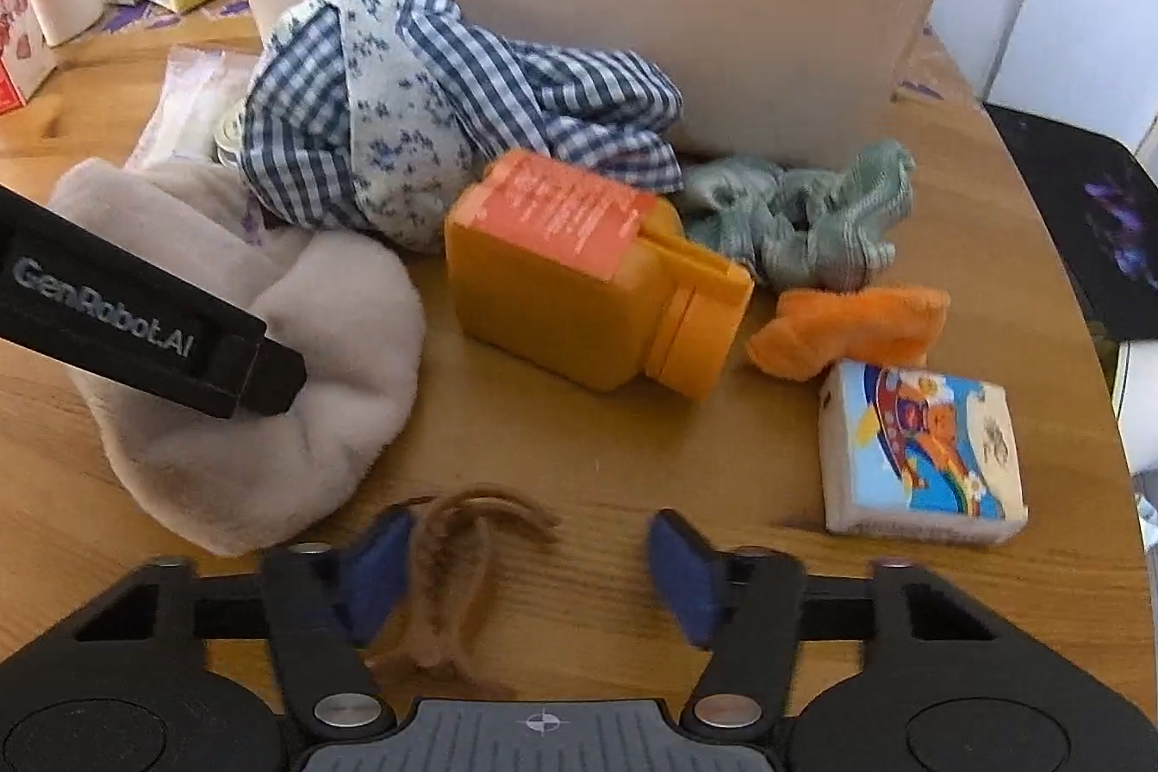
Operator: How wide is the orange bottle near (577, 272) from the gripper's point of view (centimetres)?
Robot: About 7.7 centimetres, judging by the image.
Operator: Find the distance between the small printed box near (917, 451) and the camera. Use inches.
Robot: It's about 6.2 inches away.
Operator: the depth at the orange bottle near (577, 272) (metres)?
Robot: The camera is 0.152 metres from the orange bottle near (577, 272).
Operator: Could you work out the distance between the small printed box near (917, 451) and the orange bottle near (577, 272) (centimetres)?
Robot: Roughly 10.7 centimetres.
